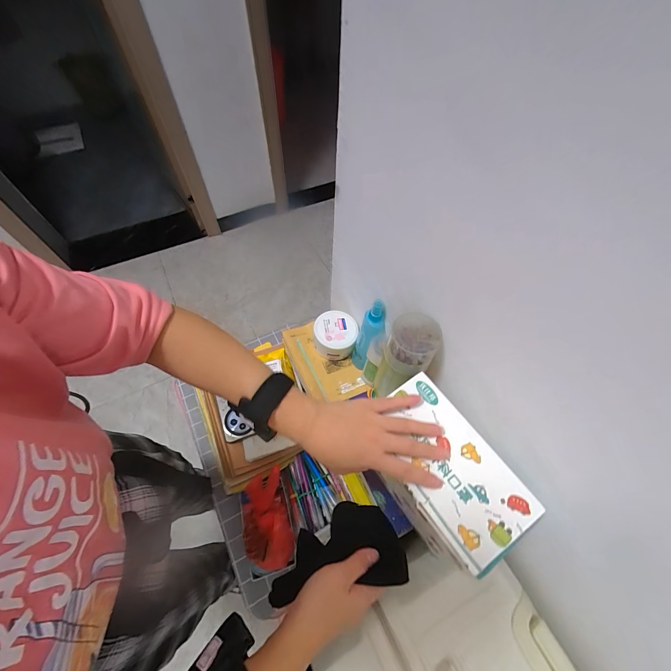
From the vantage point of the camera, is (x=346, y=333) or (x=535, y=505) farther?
(x=346, y=333)

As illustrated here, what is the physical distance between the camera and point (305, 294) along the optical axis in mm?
1649

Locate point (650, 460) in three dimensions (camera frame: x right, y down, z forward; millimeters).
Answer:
(452, 180, 437)

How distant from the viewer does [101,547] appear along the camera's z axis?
25.1 cm

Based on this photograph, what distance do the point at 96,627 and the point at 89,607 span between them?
2.2 cm

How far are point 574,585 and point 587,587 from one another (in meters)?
0.014

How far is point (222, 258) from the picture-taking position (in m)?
1.676

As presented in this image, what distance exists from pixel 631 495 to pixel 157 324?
0.659 meters

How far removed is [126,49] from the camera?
1.302 metres

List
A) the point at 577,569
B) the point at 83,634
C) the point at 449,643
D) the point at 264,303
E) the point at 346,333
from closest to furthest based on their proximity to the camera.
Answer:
the point at 83,634
the point at 449,643
the point at 577,569
the point at 346,333
the point at 264,303

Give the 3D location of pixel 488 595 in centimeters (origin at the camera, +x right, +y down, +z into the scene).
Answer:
(18.9, 32.2, 37.8)

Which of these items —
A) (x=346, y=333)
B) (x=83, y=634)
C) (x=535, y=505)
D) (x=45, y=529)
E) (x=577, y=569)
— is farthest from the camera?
(x=346, y=333)

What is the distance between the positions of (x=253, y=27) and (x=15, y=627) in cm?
274.0

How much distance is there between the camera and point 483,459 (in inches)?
13.13

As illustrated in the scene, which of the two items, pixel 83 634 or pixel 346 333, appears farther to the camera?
pixel 346 333

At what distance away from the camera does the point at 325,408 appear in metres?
0.333

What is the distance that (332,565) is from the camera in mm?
319

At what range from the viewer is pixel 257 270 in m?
1.633

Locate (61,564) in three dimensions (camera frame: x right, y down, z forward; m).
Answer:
(-0.196, 0.164, 0.218)

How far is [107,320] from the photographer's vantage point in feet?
0.833

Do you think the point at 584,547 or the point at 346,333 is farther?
the point at 346,333

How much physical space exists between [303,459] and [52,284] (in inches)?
22.09

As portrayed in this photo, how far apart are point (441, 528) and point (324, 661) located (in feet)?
0.724
